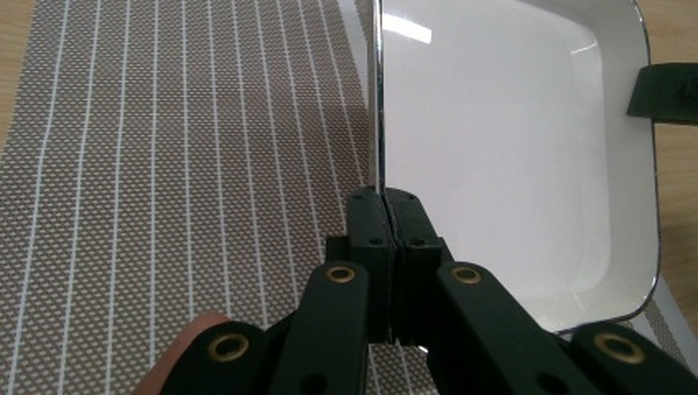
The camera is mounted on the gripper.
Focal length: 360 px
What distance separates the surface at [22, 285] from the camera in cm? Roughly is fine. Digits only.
12

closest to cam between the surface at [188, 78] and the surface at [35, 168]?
surface at [35, 168]

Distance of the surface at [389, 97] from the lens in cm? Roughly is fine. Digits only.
14

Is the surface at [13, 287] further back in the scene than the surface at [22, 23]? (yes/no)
no

